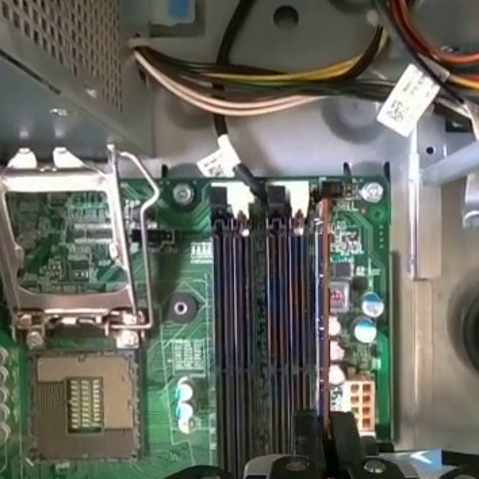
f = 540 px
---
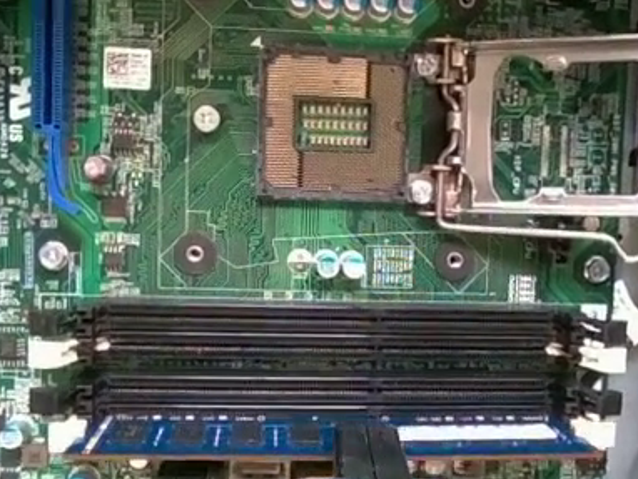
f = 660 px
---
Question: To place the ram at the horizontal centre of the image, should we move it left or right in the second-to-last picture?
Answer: left

